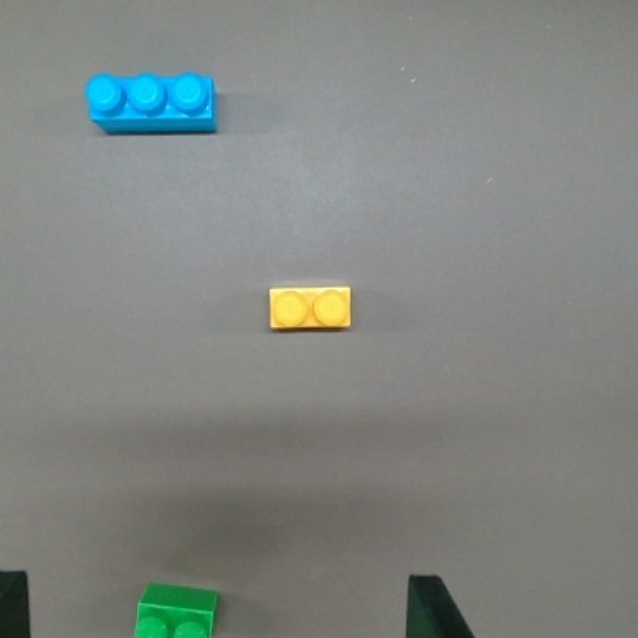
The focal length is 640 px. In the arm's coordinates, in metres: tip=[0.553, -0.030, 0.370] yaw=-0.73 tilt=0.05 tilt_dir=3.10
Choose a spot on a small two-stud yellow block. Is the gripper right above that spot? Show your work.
Small two-stud yellow block: at (301, 306)
Where the gripper would land: (266, 366)
Offset right in the picture ~ 0.030 m
Offset up in the picture ~ 0.052 m
Picture right, in the arm's axes = (cos(yaw), sin(yaw)) = (cos(-0.73), sin(-0.73)) = (0.745, -0.667)
Picture up, in the arm's axes = (-sin(yaw), cos(yaw)) = (0.667, 0.745)
Move = offset right * picture right + offset up * picture up = 0.030 * (0.745, -0.667) + 0.052 * (0.667, 0.745) = (0.057, 0.019) m
Goal = tip + move = (0.553, -0.030) + (0.057, 0.019) = (0.610, -0.011) m
Distance to move = sqrt(0.057**2 + 0.019**2) = 0.060 m
Lined up (within 0.02 m)? 0.060 >= 0.02, so no
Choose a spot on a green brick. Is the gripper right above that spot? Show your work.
Green brick: at (174, 612)
Where the gripper would land: (266, 366)
Offset right in the picture ~ -0.078 m
Offset up in the picture ~ -0.196 m
Picture right, in the arm's axes = (cos(yaw), sin(yaw)) = (cos(-0.73), sin(-0.73)) = (0.745, -0.667)
Picture up, in the arm's axes = (-sin(yaw), cos(yaw)) = (0.667, 0.745)
Move = offset right * picture right + offset up * picture up = -0.078 * (0.745, -0.667) + (-0.196) * (0.667, 0.745) = (-0.189, -0.094) m
Goal = tip + move = (0.553, -0.030) + (-0.189, -0.094) = (0.364, -0.124) m
Distance to move = sqrt((-0.189)**2 + (-0.094)**2) = 0.211 m
Lined up (within 0.02 m)? 0.211 >= 0.02, so no
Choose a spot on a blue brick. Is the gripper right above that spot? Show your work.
Blue brick: at (144, 103)
Where the gripper would land: (266, 366)
Offset right in the picture ~ -0.085 m
Offset up in the picture ~ 0.207 m
Picture right, in the arm's axes = (cos(yaw), sin(yaw)) = (cos(-0.73), sin(-0.73)) = (0.745, -0.667)
Picture up, in the arm's axes = (-sin(yaw), cos(yaw)) = (0.667, 0.745)
Move = offset right * picture right + offset up * picture up = -0.085 * (0.745, -0.667) + 0.207 * (0.667, 0.745) = (0.075, 0.211) m
Goal = tip + move = (0.553, -0.030) + (0.075, 0.211) = (0.628, 0.181) m
Distance to move = sqrt(0.075**2 + 0.211**2) = 0.224 m
Lined up (within 0.02 m)? 0.224 >= 0.02, so no
